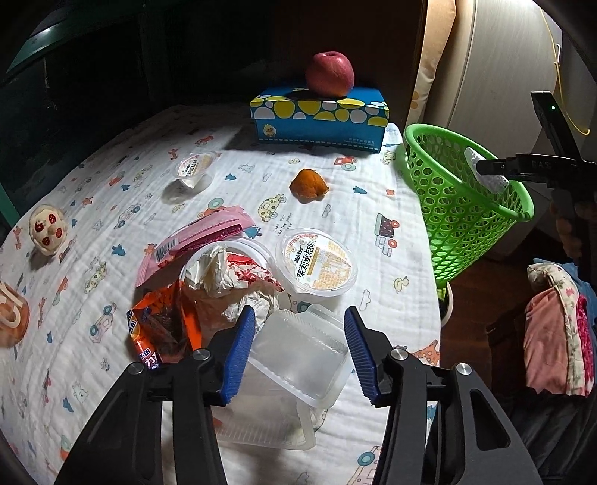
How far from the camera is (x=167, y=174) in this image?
0.335 m

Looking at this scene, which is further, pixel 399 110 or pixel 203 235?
pixel 399 110

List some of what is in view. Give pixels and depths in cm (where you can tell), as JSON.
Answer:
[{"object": "blue tissue box", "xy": [321, 116], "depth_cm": 31.4}, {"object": "bench", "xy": [112, 194], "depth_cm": 31.1}, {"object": "clear plastic tray", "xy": [299, 358]}]

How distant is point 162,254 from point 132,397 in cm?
16.5

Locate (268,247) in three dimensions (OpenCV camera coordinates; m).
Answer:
(-0.031, -0.007, 0.238)

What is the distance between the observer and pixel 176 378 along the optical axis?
61 millimetres

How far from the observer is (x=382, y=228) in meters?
0.249

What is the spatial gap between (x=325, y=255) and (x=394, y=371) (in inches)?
5.14

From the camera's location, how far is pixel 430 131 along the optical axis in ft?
1.174

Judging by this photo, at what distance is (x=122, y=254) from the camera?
0.760ft

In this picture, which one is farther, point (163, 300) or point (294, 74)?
point (294, 74)

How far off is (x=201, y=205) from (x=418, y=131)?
1.297ft

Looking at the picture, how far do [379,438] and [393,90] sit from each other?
56.3 cm

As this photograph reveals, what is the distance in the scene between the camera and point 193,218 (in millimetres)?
266

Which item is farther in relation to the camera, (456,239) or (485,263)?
(485,263)

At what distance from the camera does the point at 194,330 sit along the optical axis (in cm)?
13.0

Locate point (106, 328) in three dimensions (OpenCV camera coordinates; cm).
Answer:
(-20.5, 8.0, 17.3)

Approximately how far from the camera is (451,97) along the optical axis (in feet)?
1.602
